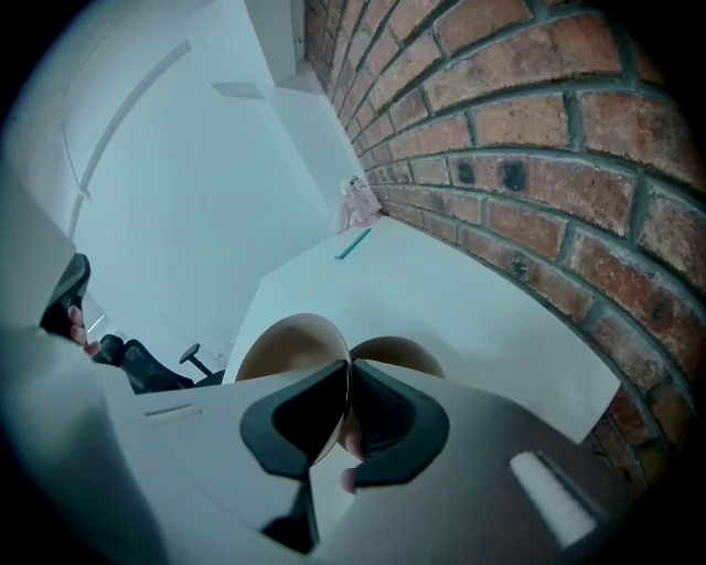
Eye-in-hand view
Identify the one closer to the camera: the held bowl at (288, 350) or point (224, 251).
Answer: held bowl at (288, 350)
Identify the one closer to the camera: point (235, 356) or point (483, 318).
Answer: point (483, 318)
Identify the one closer to the camera: point (228, 358) or point (334, 270).
Answer: point (334, 270)
Identify the one closer to the camera: point (435, 147) or point (461, 158).
Answer: point (461, 158)
